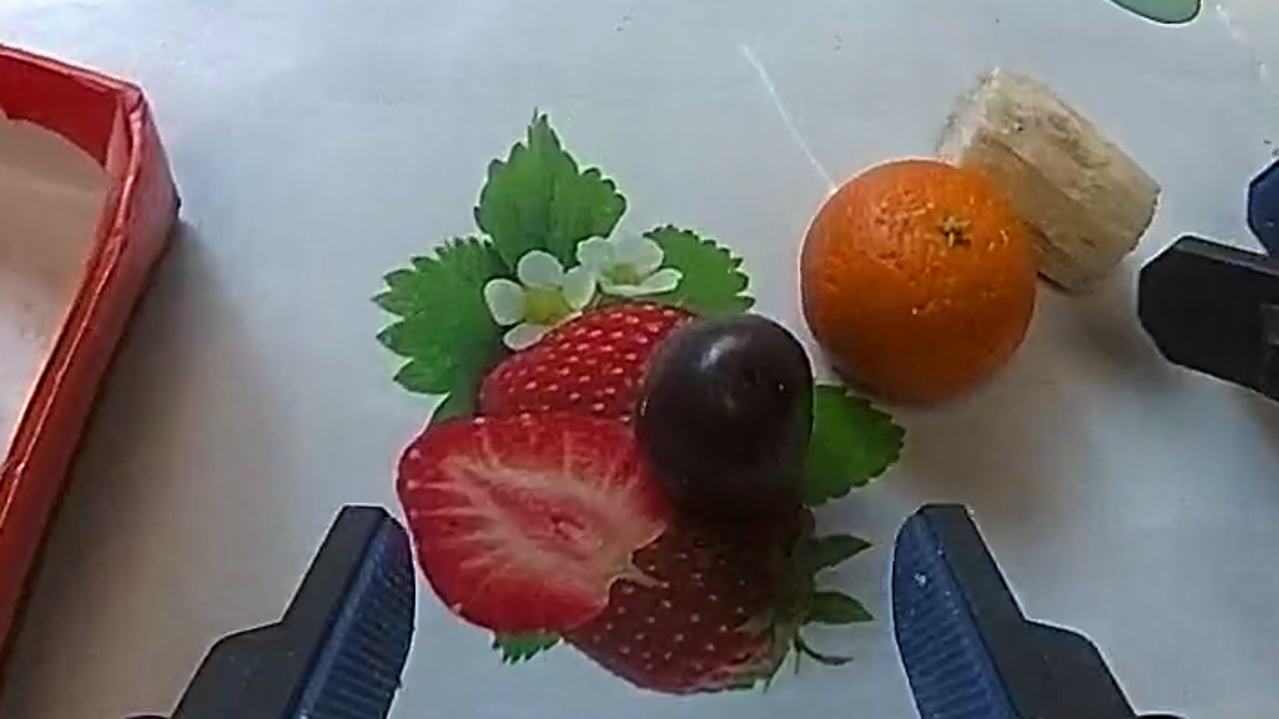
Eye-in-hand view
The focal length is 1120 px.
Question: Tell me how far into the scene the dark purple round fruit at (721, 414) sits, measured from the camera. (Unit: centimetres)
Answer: 14.5 centimetres

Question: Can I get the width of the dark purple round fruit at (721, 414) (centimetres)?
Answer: 2.3 centimetres

